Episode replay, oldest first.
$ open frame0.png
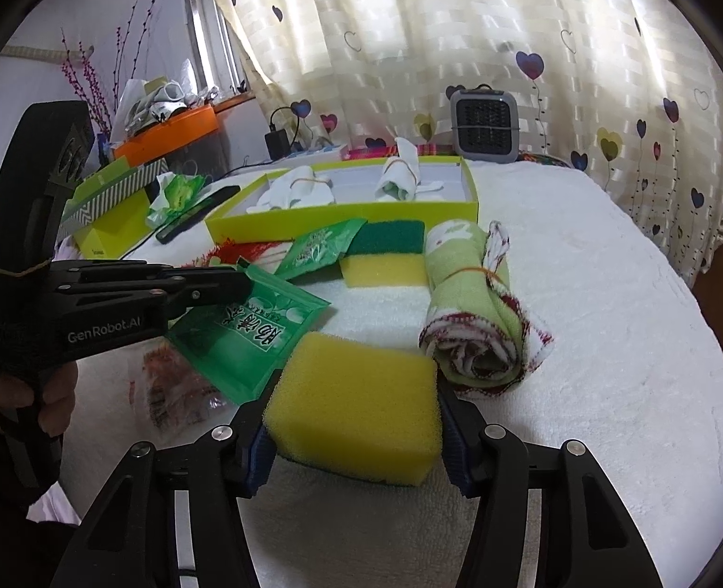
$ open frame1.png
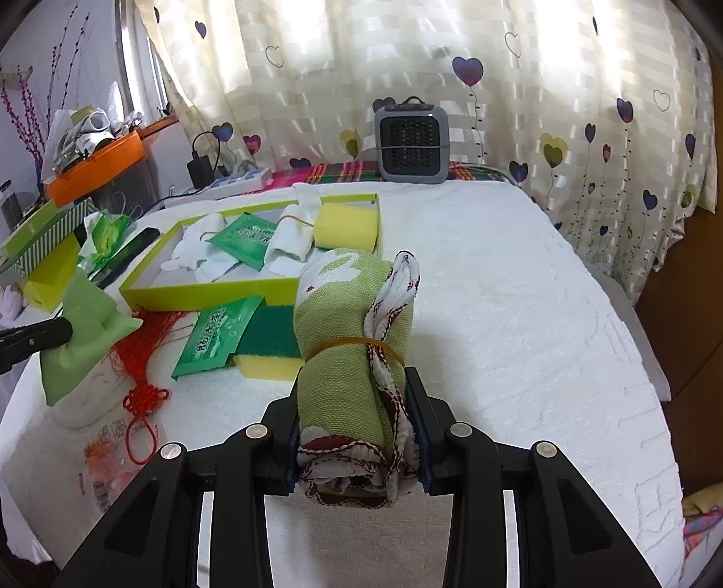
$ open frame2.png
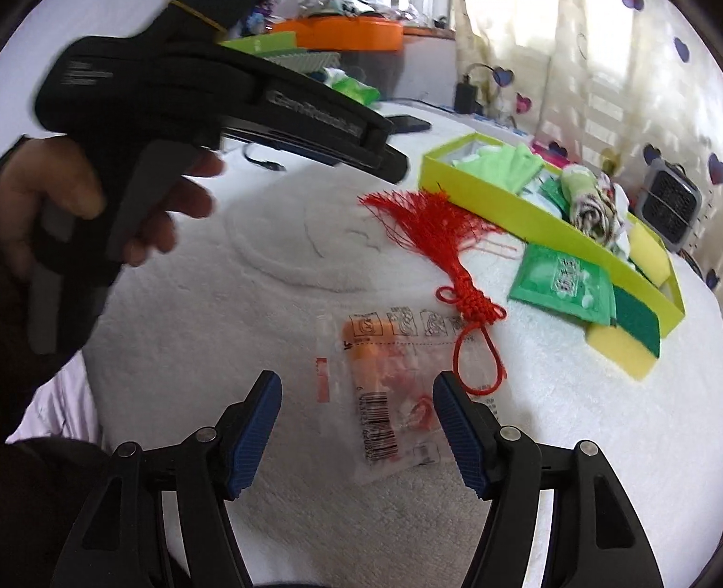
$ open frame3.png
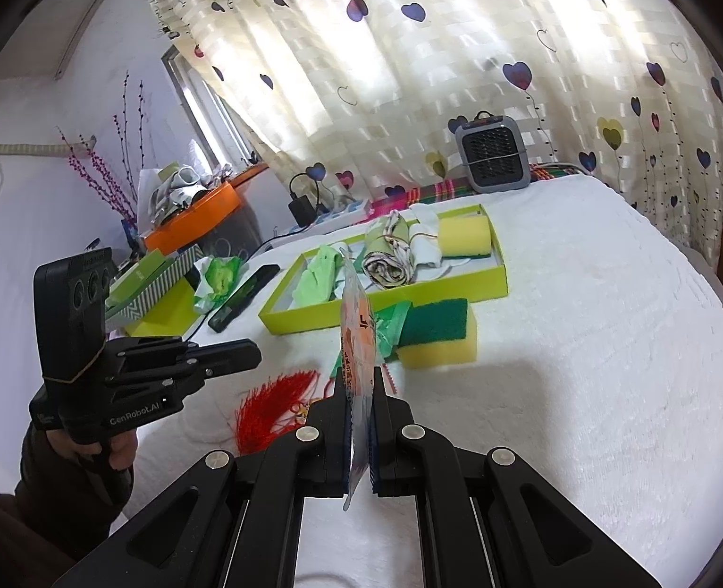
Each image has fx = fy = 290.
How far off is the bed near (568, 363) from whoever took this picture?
166 millimetres
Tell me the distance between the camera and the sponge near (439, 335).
212 millimetres
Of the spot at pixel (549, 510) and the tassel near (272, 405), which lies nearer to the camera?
the spot at pixel (549, 510)
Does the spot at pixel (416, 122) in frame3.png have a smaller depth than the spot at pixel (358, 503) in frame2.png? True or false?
false
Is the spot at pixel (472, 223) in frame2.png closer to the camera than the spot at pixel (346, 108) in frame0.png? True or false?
true
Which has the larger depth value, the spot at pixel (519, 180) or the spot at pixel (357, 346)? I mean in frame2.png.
the spot at pixel (519, 180)
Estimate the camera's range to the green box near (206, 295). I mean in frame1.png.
229 millimetres
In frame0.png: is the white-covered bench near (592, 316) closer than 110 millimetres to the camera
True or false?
false
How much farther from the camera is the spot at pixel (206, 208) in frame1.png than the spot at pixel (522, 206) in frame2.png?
255 millimetres
